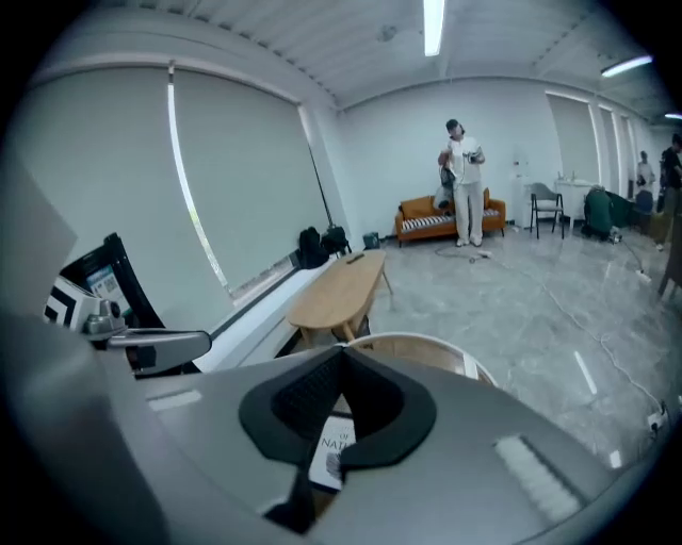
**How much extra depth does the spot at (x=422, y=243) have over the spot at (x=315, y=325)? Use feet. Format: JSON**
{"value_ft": 5.9}

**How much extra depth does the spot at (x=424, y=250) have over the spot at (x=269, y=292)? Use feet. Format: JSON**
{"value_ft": 2.8}

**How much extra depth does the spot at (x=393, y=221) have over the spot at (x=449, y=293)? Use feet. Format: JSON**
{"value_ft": 5.8}

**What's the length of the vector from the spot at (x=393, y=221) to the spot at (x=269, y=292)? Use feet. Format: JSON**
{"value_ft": 8.7}

